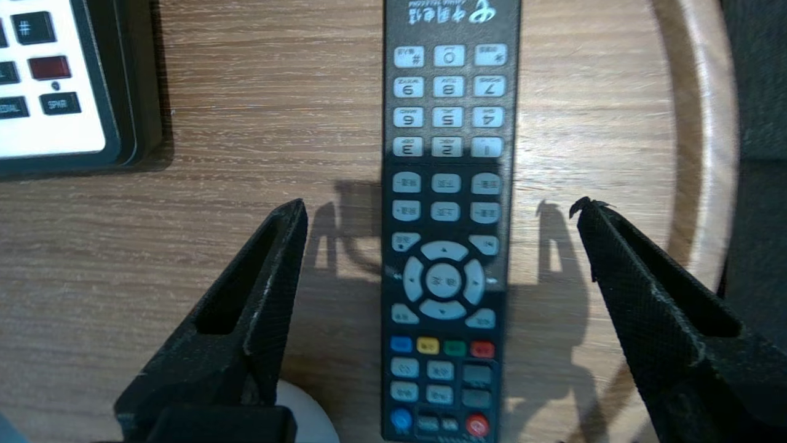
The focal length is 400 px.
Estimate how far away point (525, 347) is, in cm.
16.8
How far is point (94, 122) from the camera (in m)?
0.15
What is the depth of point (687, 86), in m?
0.15
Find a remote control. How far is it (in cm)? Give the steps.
Position in the image: (450, 117)
Edges: (383, 219), (509, 221)
Size in pixels = sqrt((509 - 383)**2 + (221 - 219)**2) = 126 px
Real size ~ 4.7 cm
Depth = focal length * real size / size in pixels = 400 * 4.7 / 126 = 14.9 cm
